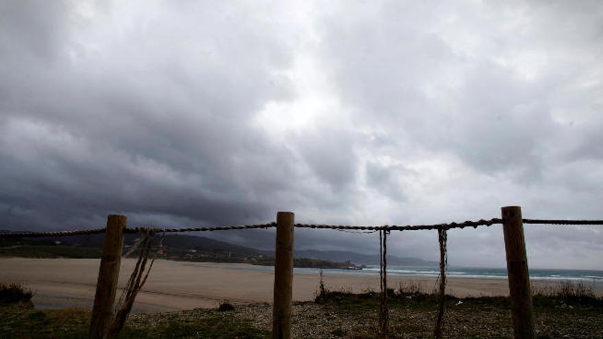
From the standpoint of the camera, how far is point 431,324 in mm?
11320

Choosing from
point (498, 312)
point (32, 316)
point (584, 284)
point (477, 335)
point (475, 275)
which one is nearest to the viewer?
point (477, 335)

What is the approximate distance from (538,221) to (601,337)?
8.22 metres

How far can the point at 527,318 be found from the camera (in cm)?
350

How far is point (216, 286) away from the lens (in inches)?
1204

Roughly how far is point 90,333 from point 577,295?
2080 centimetres

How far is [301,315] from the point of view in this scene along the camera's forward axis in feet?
45.1

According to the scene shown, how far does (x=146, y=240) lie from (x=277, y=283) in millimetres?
1758

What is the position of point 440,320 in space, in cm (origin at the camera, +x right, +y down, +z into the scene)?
(157, 171, 389)

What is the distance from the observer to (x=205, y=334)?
9.92 meters

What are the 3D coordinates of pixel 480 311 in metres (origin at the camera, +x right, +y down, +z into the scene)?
(7.39, 5.85, 14.21)

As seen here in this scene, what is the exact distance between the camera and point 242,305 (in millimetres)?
17578

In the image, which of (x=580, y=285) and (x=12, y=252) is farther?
(x=12, y=252)

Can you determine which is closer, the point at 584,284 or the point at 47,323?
the point at 47,323

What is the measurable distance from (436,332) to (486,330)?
8334 millimetres

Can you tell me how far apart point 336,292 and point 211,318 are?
8.47 metres

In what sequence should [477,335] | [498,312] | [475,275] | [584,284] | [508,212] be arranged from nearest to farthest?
[508,212]
[477,335]
[498,312]
[584,284]
[475,275]

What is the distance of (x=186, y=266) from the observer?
64.9m

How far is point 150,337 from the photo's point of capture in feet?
31.0

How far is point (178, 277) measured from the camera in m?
39.6

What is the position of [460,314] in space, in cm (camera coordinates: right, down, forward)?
(616, 564, 1338)

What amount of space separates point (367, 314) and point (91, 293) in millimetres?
19275

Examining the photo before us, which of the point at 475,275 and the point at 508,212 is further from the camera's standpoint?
the point at 475,275
